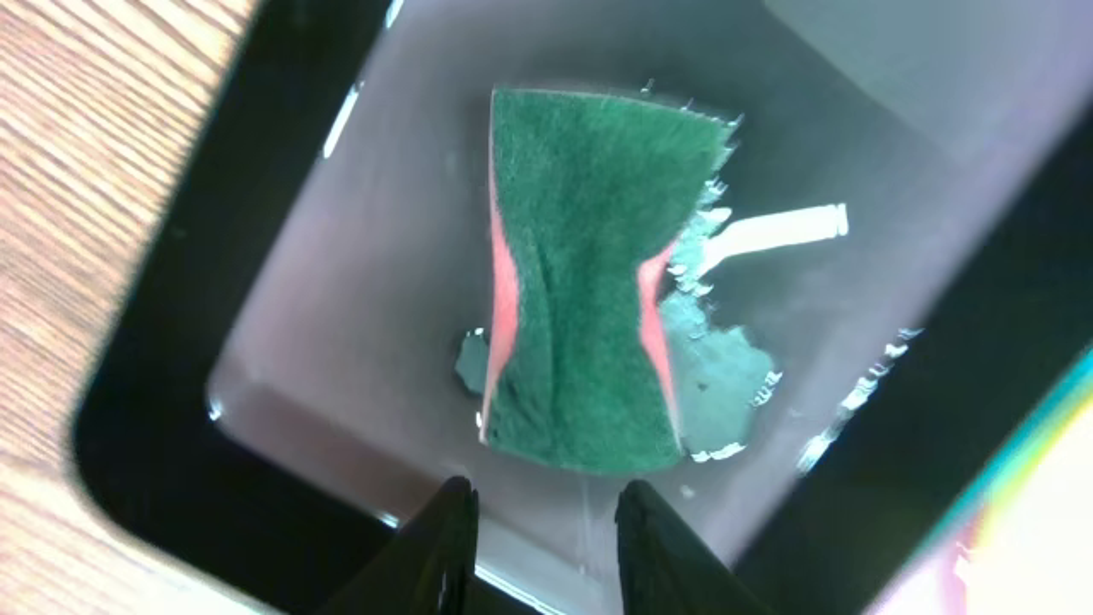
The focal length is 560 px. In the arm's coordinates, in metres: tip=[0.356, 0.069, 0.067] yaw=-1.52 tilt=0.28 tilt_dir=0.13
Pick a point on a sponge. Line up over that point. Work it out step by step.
Sponge: pixel (605, 161)
Spot straight below the gripper: (548, 416)
Offset right in the picture ≈ 0.012 m
Offset up in the picture ≈ 0.061 m
Picture right, in the arm's axes = (cos(yaw), sin(yaw)) = (cos(-1.52), sin(-1.52)) = (0.051, -0.999)
Picture up, in the arm's axes = (-sin(yaw), cos(yaw)) = (0.999, 0.051)
Move = offset right × picture right + offset up × picture up = 0.012 × (0.051, -0.999) + 0.061 × (0.999, 0.051) = (0.062, -0.009) m
Target = tip + move = (0.356, 0.069) + (0.062, -0.009) = (0.418, 0.060) m
Distance to move = √(0.062² + (-0.009)²) = 0.063 m
Lined up to begin with (within 0.02 m)? 0.063 ≥ 0.02, so no
